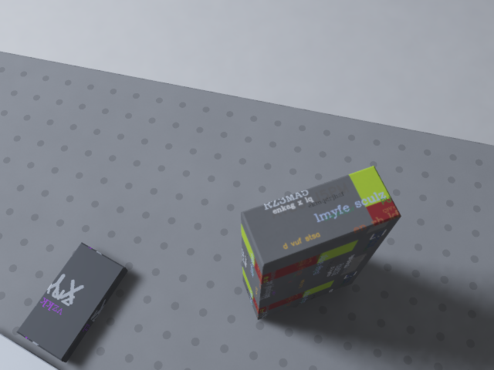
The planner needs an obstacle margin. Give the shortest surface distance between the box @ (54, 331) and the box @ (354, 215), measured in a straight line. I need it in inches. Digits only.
3
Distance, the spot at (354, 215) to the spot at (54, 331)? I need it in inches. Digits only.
7
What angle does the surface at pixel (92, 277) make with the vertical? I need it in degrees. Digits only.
90
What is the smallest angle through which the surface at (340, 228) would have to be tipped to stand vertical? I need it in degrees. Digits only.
90
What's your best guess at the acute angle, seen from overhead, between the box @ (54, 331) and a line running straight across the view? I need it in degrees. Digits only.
61
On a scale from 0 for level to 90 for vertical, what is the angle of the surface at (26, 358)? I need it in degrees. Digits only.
0
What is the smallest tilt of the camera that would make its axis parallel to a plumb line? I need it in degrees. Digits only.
25
